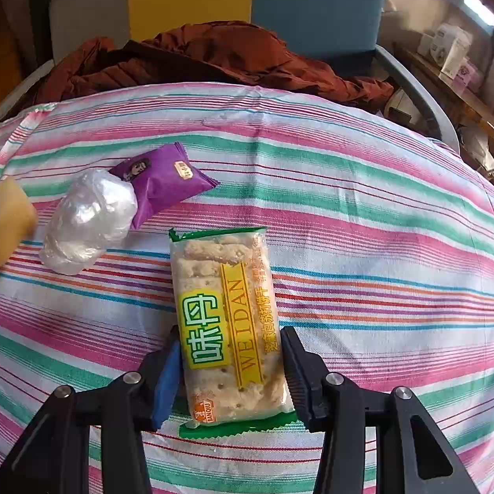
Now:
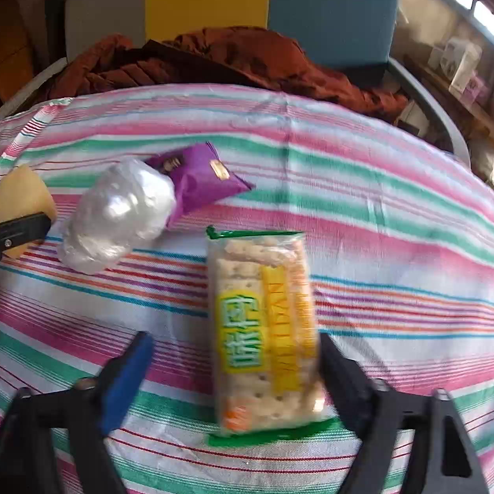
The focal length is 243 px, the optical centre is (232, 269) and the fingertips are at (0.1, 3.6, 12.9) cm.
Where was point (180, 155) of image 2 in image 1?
[147, 159]
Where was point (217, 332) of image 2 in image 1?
[181, 329]
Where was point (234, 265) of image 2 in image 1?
[194, 265]
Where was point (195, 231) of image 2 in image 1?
[163, 230]
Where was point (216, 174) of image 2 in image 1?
[179, 175]
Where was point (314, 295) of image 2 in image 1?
[276, 289]
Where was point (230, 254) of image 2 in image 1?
[190, 254]
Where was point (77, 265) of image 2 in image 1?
[57, 267]
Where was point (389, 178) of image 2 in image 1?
[364, 167]
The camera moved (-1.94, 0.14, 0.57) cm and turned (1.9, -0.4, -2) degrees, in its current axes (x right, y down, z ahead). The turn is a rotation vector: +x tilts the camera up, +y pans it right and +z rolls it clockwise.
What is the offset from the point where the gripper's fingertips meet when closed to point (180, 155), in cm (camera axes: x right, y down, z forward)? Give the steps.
Same point in image 1: (147, 159)
Lens distortion: too large to triangulate
Estimated depth ≈ 13.2 cm
Right of the camera ≈ -3.1 cm
Down from the camera ≈ -6.9 cm
From the fingertips = (right, down, depth) - fingertips = (-3.1, -6.9, 13.2) - (0.1, 3.6, 12.9) = (-3.2, -10.5, 0.3) cm
Between the fingers? no
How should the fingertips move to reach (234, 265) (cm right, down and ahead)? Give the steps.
Same point in image 1: (194, 265)
Lens distortion: small
Corrected for the turn = (194, 265) rotated by (-1.9, 0.4, 2) degrees = (196, 272)
Shift in x = 196 - 234 = -38 px
Pixels from centre = 196 - 232 = -36 px
Depth = (focal length · move right - pixels from centre · move ahead) / shift = (243 · (-1.94) - (-36) · 0.57) / (-38) = (-471.42 - (-20.52)) / (-38) = -450.9 / (-38) = 11.9 cm
Right of the camera = (x - centre x) · depth / focal length = (234 - 232) · 11.9 / 243 = 0.1 cm
Down from the camera = (y - centre y) · depth / focal length = (265 - 269) · 11.9 / 243 = -0.2 cm
From the fingertips = (right, down, depth) - fingertips = (0.1, -0.2, 11.9) - (0.1, 3.6, 12.9) = (0.0, -3.8, -1.0) cm
Between the fingers? no
